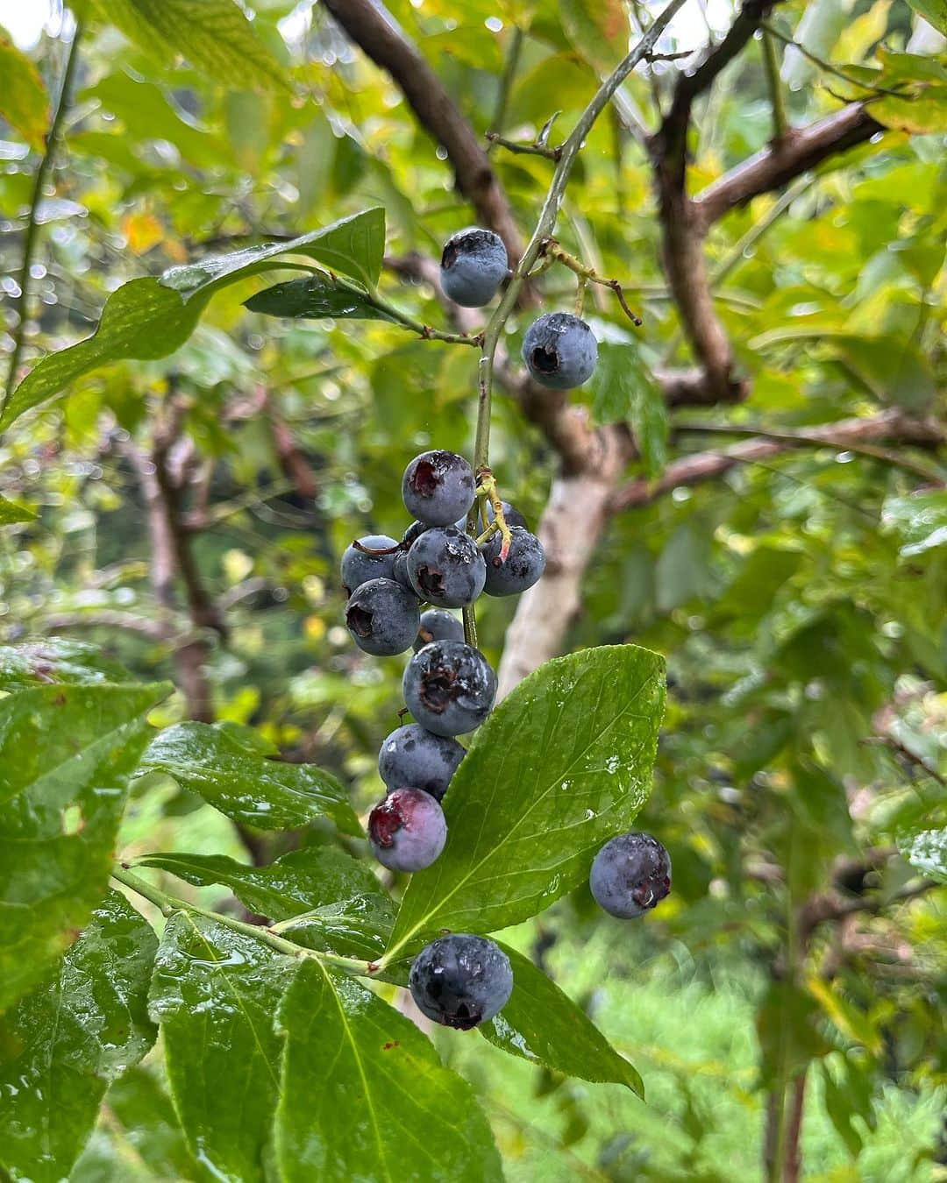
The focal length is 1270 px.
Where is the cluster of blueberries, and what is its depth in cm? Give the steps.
Position in the image: (460, 666)
Edges: (460, 234), (466, 1027)
Size in the image = sqrt((466 - 460)**2 + (1027 - 234)**2) = 793 px
True size ~ 12.2 cm
Depth = focal length * true size / size in the image = 1270 * 12.2 / 793 = 19.5 cm
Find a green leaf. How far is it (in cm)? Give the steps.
Position in the image: (541, 791)
Edges: (389, 957), (648, 649)
Size in the image = sqrt((648 - 389)**2 + (957 - 649)**2) = 402 px
True size ~ 5.8 cm
Depth = focal length * true size / size in the image = 1270 * 5.8 / 402 = 18.3 cm
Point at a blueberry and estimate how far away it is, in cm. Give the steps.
Position in the image: (460, 980)
Edges: (409, 984), (511, 976)
Size in the image = sqrt((511 - 409)**2 + (984 - 976)**2) = 102 px
True size ~ 1.5 cm
Depth = focal length * true size / size in the image = 1270 * 1.5 / 102 = 18.7 cm
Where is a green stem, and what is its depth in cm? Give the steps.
Position in the image: (234, 925)
Edges: (111, 875), (367, 975)
Size in the image = sqrt((367 - 111)**2 + (975 - 875)**2) = 275 px
True size ~ 4.1 cm
Depth = focal length * true size / size in the image = 1270 * 4.1 / 275 = 18.9 cm
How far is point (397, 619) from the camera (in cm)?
20.6
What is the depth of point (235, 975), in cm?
18.1
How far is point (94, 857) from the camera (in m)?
0.152
